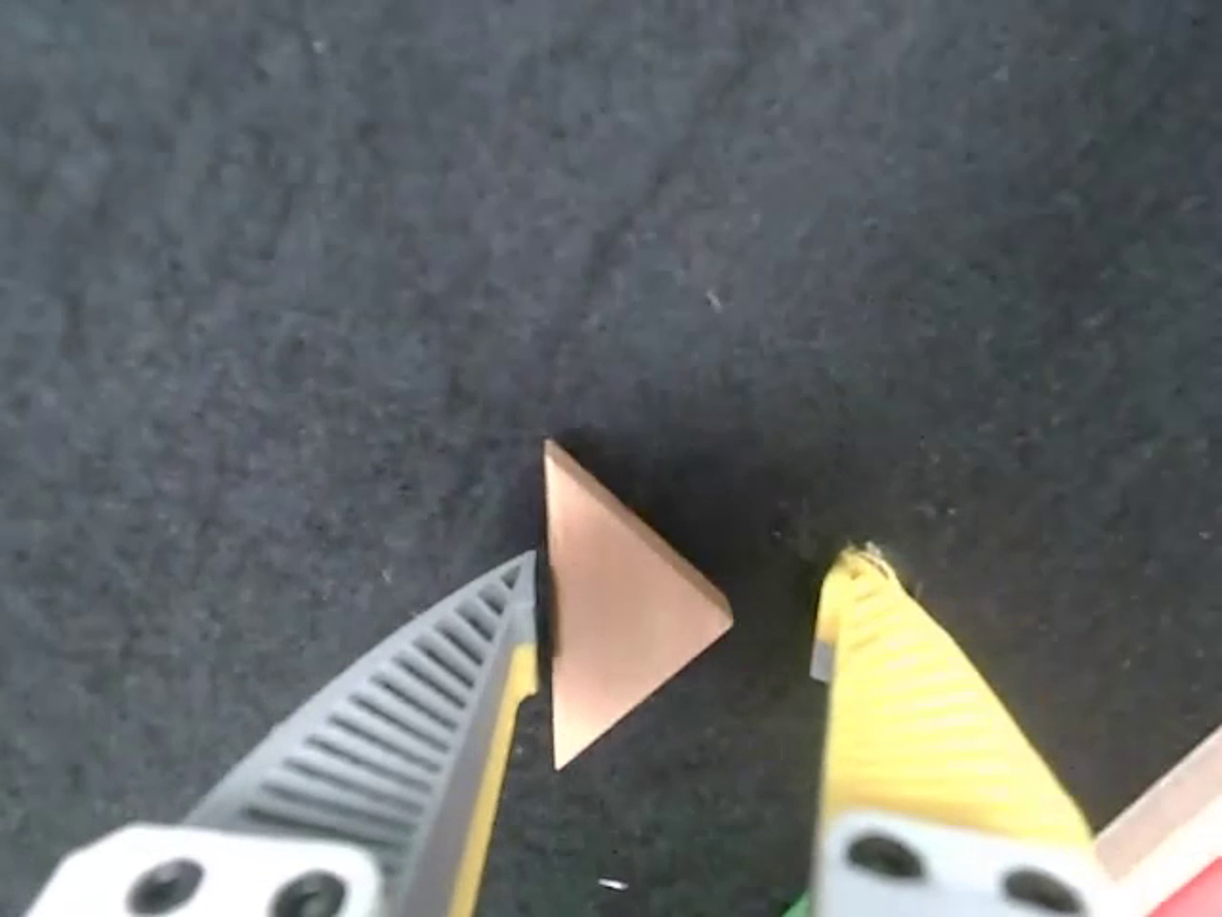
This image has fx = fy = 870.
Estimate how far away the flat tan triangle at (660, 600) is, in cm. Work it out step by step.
Physical span: about 2.3 cm
Edges: (551, 604), (725, 598)
Apparent span = sqrt((725 - 551)^2 + (604 - 598)^2) = 174 px
Depth = focal length * physical span / apparent span = 870 * 2.3 / 174 = 11.5 cm
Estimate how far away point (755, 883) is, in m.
0.144
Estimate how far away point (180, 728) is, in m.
0.129
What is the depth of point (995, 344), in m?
0.110
